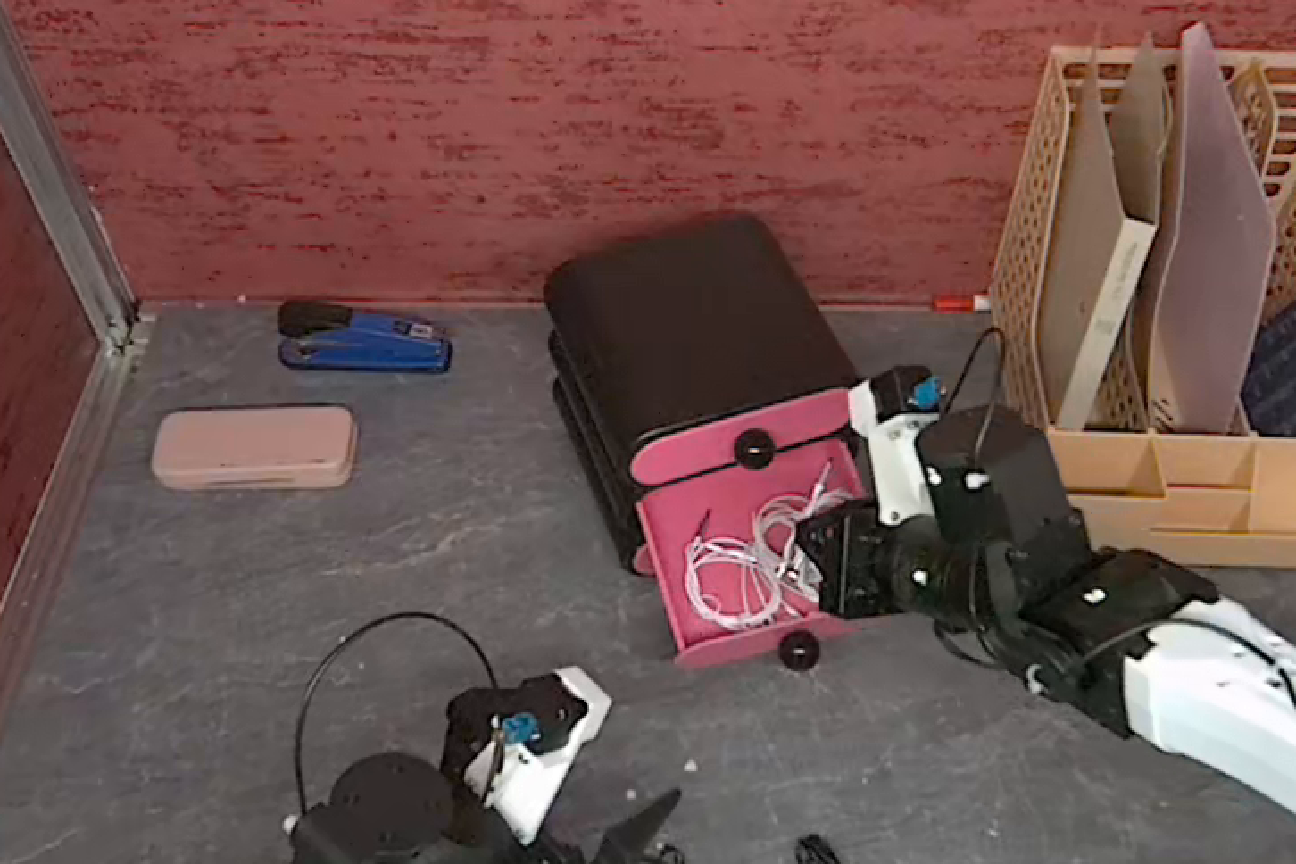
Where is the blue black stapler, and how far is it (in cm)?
(311, 336), 118.1 cm
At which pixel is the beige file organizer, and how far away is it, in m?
(1212, 275), 1.052 m
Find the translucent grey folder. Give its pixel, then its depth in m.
(1212, 277), 1.050 m
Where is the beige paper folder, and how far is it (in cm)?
(1100, 256), 90.0 cm
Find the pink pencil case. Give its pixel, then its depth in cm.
(193, 448), 110.5 cm
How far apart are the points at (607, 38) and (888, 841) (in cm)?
65.2
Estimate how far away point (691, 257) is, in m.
1.048
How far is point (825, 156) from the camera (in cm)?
113.5
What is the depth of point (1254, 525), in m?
1.032
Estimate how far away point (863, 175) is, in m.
1.171
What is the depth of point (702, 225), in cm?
115.3
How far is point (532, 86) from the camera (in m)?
1.077
